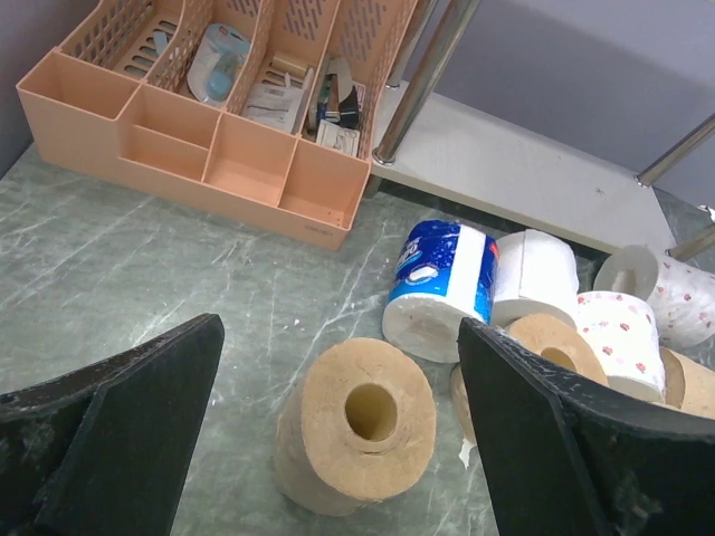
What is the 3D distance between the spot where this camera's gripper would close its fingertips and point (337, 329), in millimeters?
312

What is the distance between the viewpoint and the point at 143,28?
1.899ft

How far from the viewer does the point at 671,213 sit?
2.782ft

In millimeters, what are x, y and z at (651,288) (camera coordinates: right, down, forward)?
(363, 22, 532)

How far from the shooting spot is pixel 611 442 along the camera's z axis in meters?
0.063

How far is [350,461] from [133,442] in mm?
221

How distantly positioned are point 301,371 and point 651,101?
75.7cm

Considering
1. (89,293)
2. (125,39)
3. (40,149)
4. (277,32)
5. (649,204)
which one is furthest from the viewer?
(649,204)

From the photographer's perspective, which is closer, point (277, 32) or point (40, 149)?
point (40, 149)

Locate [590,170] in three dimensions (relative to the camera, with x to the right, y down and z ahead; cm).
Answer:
(37.1, -16.0, 68.7)

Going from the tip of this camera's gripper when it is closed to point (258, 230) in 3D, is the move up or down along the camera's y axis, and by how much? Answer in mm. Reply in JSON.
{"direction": "up", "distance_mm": 64}

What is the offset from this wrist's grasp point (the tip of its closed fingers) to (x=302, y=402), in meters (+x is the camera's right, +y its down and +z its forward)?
(-0.038, 0.071, 0.148)

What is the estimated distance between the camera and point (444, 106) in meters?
0.638

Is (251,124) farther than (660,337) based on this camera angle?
No

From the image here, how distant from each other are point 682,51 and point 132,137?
2.628ft

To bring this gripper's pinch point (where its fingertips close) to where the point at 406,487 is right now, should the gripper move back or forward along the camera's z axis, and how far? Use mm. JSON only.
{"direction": "forward", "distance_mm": 141}

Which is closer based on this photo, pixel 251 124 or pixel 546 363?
pixel 546 363

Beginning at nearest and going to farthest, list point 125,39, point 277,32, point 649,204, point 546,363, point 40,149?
point 546,363 < point 40,149 < point 125,39 < point 277,32 < point 649,204

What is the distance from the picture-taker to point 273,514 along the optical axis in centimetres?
34.9

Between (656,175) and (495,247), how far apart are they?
44.2cm

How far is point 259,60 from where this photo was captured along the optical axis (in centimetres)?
59.7

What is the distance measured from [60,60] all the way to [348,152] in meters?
0.308

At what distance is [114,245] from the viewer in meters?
0.423

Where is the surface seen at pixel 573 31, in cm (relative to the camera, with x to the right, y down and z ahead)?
(34.0, -37.4, 67.7)

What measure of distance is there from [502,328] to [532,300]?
0.187ft

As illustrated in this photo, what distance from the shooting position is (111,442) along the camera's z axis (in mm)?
81

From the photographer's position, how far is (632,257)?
57.8 cm
